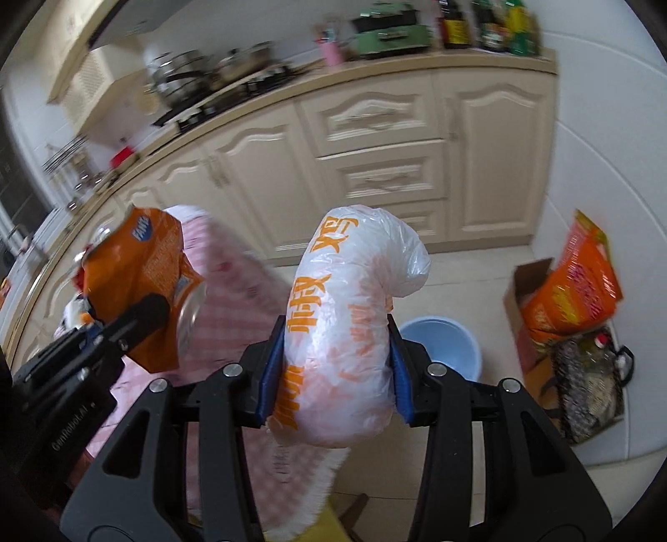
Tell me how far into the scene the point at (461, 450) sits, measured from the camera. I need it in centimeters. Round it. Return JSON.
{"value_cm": 4}

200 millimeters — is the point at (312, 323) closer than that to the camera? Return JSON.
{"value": true}

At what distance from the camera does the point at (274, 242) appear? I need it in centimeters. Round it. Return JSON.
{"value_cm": 116}

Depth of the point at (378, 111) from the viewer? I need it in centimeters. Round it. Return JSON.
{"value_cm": 65}

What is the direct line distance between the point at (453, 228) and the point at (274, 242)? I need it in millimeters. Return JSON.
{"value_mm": 775}

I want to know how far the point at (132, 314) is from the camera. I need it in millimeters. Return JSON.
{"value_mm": 100}

